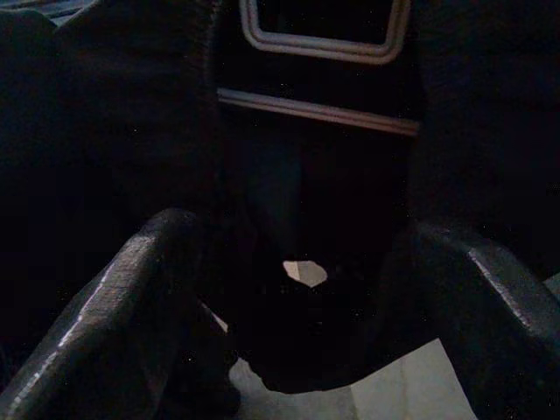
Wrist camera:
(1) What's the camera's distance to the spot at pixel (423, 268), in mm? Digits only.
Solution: 92
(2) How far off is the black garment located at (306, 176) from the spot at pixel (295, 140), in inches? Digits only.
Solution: 0.9
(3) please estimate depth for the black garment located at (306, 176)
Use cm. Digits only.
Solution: 21.9
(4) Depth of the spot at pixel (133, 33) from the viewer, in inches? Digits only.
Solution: 6.2
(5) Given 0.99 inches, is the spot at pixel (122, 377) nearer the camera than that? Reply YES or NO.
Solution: NO
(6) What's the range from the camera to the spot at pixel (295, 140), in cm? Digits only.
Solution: 20.8
